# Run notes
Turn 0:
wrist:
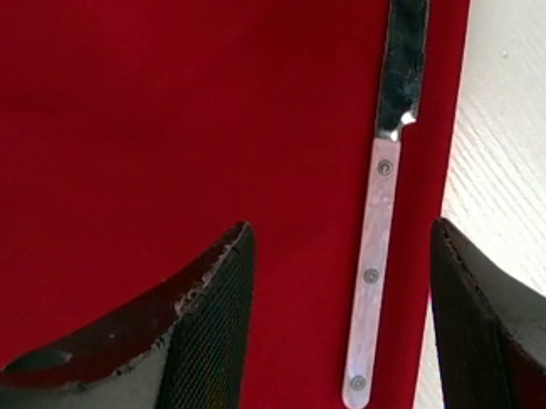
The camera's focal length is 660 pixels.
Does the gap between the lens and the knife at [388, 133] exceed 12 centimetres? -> yes
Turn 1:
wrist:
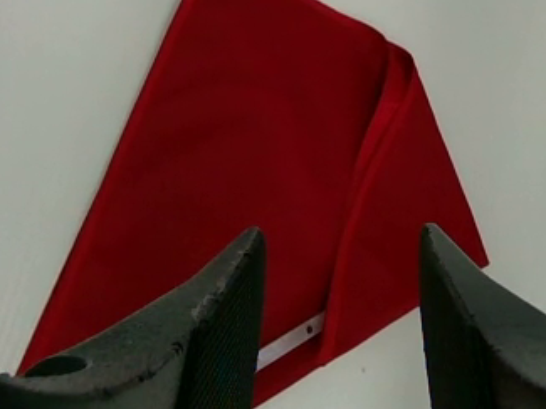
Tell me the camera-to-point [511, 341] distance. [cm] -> 7.9
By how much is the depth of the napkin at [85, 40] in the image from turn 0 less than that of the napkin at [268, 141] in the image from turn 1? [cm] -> 23.2
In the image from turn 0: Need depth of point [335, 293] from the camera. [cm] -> 28.4
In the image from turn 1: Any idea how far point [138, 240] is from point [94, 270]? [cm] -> 3.3
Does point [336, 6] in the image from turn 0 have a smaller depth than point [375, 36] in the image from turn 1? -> yes
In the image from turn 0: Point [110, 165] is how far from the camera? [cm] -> 27.4
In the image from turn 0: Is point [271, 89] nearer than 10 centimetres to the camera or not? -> no
